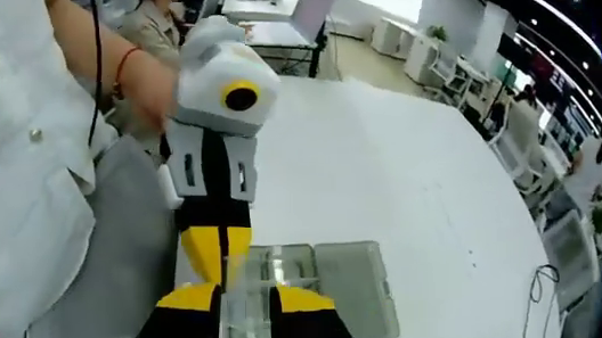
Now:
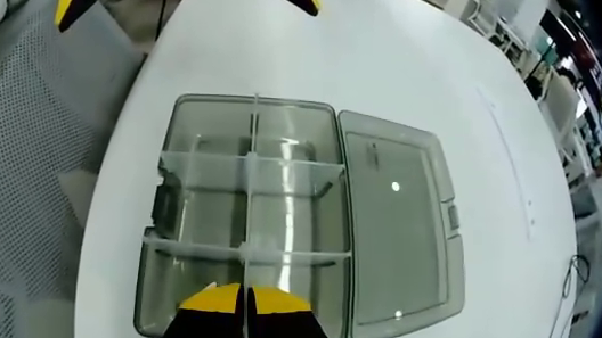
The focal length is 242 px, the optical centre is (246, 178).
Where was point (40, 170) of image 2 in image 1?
[136, 288]
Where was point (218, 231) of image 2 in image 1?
[256, 314]
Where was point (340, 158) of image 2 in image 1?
[314, 273]
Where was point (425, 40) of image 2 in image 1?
[382, 143]
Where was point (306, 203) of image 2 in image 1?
hidden
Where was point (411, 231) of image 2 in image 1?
[359, 300]
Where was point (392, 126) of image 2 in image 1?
[346, 245]
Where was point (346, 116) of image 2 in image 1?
[318, 248]
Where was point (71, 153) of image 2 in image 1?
[151, 274]
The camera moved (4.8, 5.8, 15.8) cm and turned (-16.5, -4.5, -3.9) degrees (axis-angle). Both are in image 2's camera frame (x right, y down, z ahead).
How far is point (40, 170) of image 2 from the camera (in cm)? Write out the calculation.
Match in image 1: (136, 288)
Lens distortion: too large to triangulate
Estimated depth ≈ 15.2 cm
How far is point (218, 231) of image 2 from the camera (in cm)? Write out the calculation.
Match in image 1: (256, 314)
Lens distortion: too large to triangulate
Estimated depth ≈ 16.8 cm
